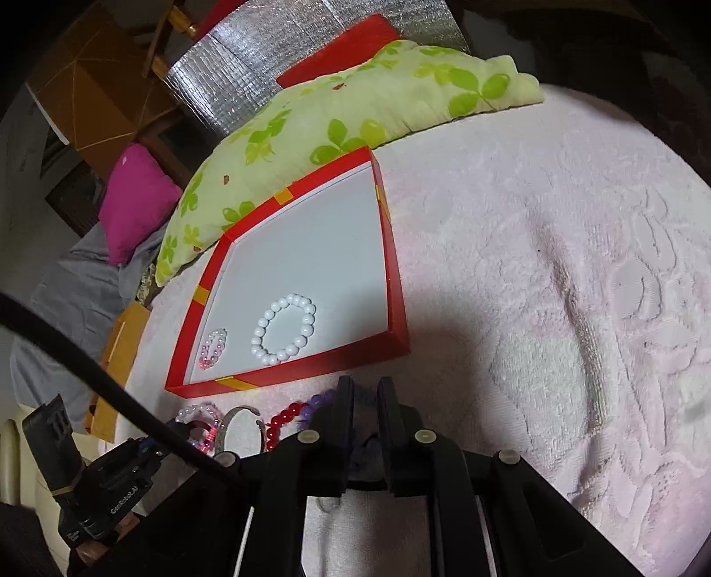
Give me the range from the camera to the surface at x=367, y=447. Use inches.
5.6 inches
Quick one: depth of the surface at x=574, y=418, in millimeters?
96 millimeters
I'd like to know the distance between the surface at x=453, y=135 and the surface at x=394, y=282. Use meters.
0.261 meters
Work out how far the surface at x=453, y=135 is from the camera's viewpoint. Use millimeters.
289 millimeters
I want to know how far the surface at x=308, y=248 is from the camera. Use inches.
10.7 inches
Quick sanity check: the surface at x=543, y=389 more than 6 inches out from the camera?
No
